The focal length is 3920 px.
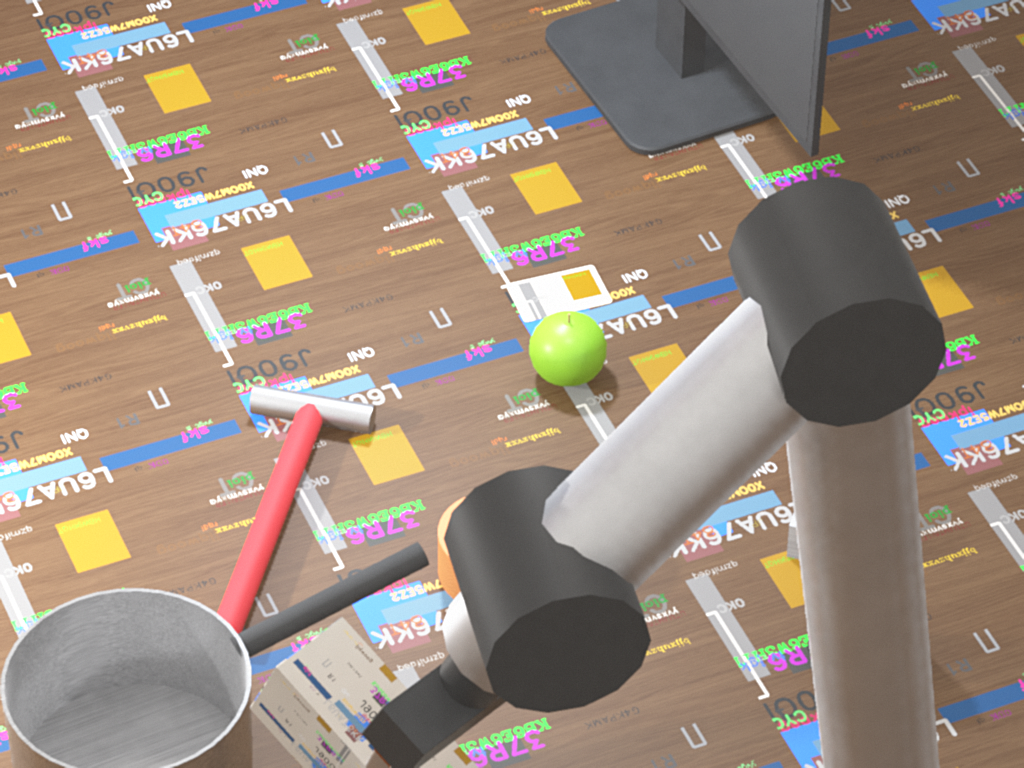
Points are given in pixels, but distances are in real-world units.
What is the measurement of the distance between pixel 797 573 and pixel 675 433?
0.899 meters

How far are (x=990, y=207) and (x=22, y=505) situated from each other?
97.0cm

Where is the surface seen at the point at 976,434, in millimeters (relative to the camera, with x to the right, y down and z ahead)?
(415, 45, 3505)

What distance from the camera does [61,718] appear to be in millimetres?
3248

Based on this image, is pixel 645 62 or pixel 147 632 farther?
pixel 645 62

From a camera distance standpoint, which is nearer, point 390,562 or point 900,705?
point 900,705

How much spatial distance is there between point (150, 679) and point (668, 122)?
853mm

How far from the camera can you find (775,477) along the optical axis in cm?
346.3

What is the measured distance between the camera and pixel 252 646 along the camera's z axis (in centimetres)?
316.4

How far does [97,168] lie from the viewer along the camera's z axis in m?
3.752

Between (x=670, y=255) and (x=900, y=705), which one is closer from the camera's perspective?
(x=900, y=705)

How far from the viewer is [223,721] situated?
324.7 centimetres

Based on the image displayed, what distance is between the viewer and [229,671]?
10.524 ft

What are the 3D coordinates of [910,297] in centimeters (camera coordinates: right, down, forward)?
(24.9, -5.4, 245.5)

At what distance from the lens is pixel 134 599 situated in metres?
3.207

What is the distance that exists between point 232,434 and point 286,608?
0.217 m

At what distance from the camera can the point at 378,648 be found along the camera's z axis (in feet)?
10.869
